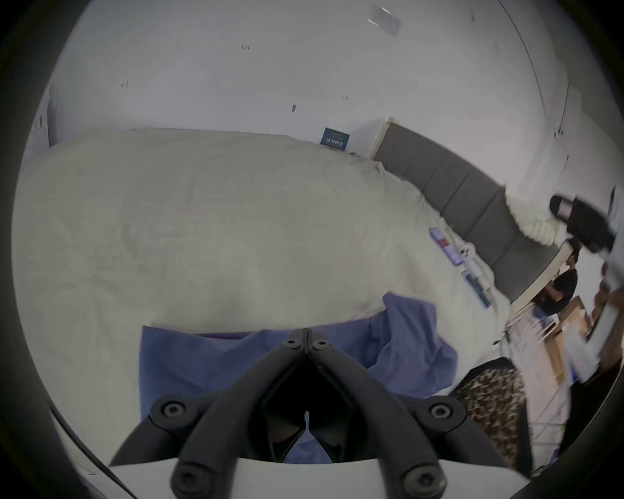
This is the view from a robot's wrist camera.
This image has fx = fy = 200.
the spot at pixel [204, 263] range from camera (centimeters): 25.8
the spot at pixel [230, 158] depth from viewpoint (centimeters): 52.6
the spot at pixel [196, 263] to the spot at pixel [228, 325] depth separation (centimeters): 3.9
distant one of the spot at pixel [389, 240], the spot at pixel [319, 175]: spot at pixel [319, 175]
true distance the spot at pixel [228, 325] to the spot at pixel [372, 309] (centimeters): 22.7
